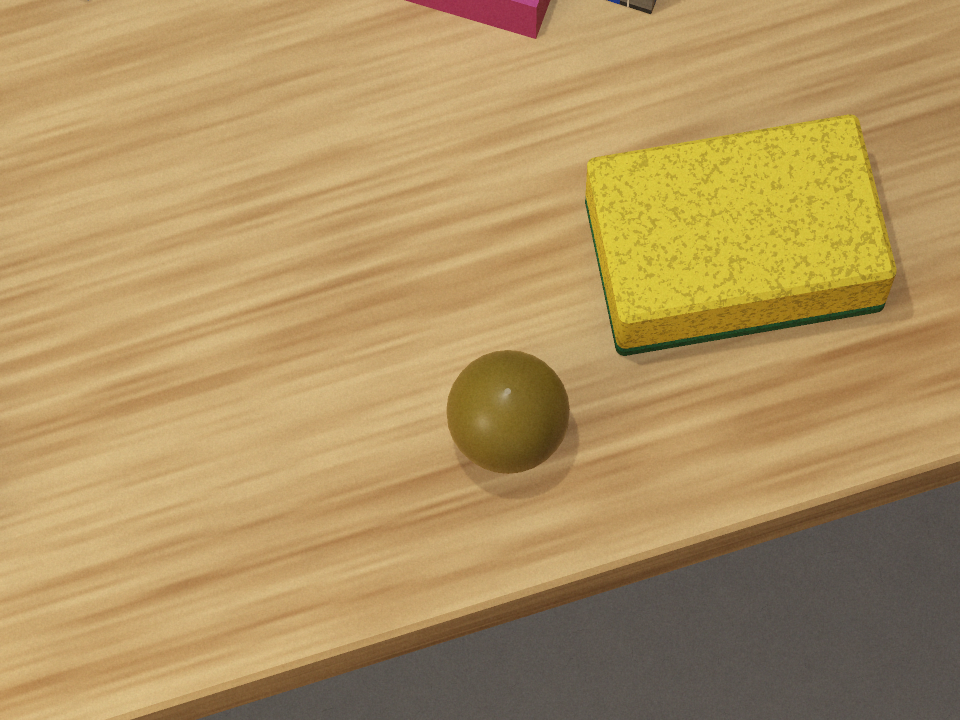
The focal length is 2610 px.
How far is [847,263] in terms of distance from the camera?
2.771 feet

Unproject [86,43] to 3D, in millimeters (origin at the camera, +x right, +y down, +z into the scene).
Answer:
(-138, -111, 914)

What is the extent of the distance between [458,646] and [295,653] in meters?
0.782

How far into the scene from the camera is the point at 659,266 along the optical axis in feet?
2.774

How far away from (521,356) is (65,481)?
157 millimetres

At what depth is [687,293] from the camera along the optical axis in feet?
2.763

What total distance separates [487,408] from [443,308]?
64 millimetres

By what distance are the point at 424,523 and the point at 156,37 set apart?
20.1cm

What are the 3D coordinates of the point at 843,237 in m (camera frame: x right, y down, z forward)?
(0.118, -0.040, 0.848)

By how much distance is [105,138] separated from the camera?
35.47 inches

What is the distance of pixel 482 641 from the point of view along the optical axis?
1.614 metres

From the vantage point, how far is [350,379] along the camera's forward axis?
34.22 inches

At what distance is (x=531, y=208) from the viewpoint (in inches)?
35.02

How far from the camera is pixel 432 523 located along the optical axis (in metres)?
0.852

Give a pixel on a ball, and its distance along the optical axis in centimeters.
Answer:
[508,411], 82.3 centimeters
